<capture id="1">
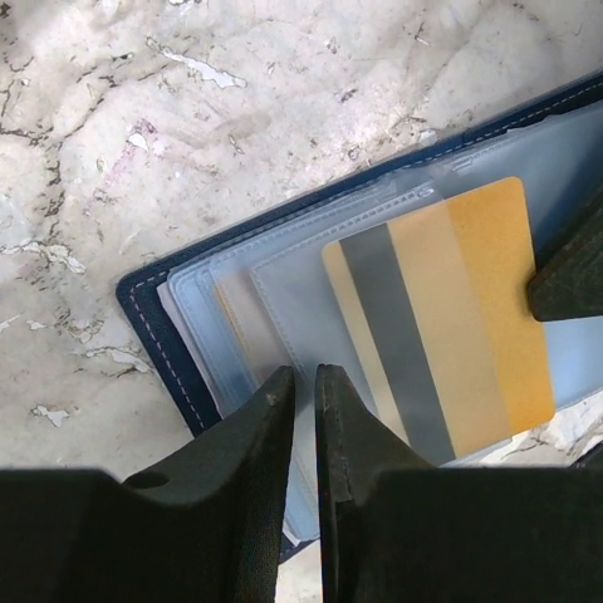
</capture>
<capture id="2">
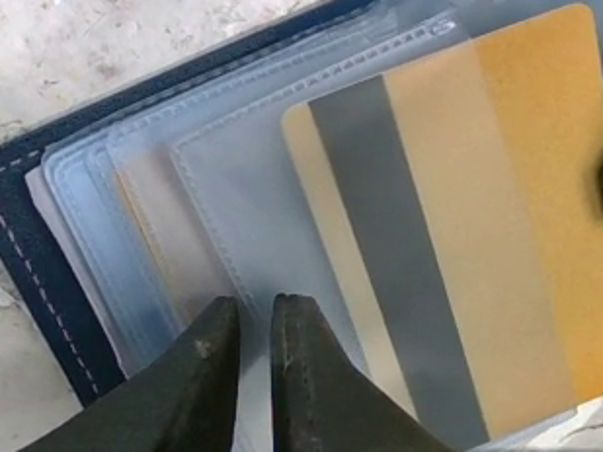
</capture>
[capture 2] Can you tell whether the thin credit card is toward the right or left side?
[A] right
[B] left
[A] right
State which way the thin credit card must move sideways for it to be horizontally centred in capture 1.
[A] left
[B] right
[A] left
